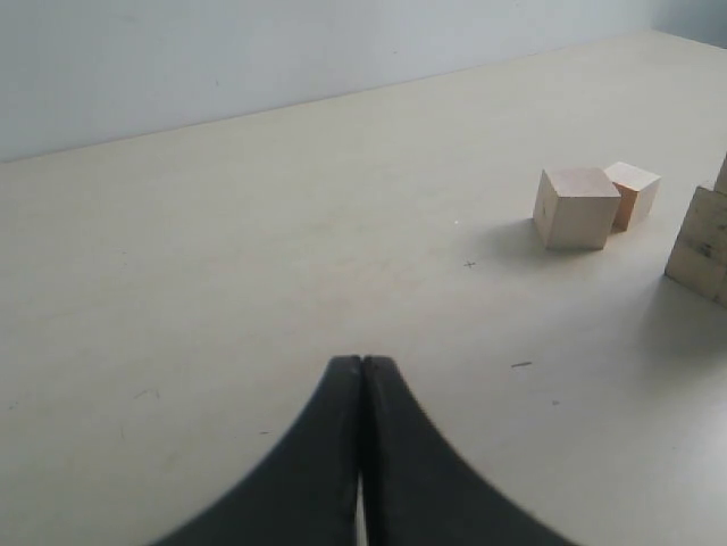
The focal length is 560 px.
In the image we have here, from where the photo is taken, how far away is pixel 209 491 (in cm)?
28.2

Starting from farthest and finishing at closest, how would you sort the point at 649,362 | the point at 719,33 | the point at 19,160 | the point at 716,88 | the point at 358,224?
the point at 719,33 > the point at 716,88 > the point at 19,160 > the point at 358,224 > the point at 649,362

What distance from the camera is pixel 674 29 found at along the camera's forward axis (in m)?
0.980

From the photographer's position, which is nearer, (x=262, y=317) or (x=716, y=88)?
(x=262, y=317)

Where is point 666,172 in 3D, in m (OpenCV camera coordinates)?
(0.284, -0.070, 0.526)

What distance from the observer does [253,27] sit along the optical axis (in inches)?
25.36

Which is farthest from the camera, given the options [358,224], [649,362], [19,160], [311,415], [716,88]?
[716,88]

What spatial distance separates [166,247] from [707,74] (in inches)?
27.94

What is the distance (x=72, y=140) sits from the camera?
617 millimetres

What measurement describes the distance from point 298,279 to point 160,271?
108mm

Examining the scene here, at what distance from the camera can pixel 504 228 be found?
1.515ft

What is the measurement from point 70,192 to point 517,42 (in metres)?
0.633

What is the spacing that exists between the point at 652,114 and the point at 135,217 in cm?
56.1

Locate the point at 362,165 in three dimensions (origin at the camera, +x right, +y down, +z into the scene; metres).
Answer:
(0.002, -0.083, 0.564)

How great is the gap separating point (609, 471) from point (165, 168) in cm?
47.5

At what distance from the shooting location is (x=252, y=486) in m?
0.070

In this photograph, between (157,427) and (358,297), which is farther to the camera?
(358,297)

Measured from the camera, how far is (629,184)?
0.438 m

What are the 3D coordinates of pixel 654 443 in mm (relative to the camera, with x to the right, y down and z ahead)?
(152, 101, 293)

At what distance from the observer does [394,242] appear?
1.469 feet

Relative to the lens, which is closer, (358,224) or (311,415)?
(311,415)

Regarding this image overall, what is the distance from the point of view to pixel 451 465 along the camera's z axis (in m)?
0.077

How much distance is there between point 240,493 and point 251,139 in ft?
1.925
